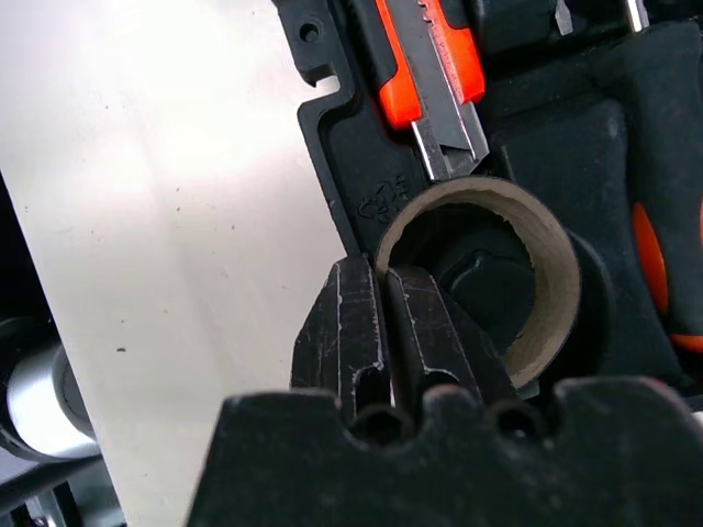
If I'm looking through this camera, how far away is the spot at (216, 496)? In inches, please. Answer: I'd say 1.8 inches.
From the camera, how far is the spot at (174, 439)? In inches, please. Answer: 5.4 inches from the camera.
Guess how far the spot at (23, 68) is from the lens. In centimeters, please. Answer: Roughly 13.9 centimeters.
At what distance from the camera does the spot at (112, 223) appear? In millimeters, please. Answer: Depth: 138 millimeters.
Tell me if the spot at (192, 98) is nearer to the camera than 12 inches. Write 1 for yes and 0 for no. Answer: 1
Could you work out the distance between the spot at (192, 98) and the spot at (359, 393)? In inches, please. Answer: About 4.5 inches apart.
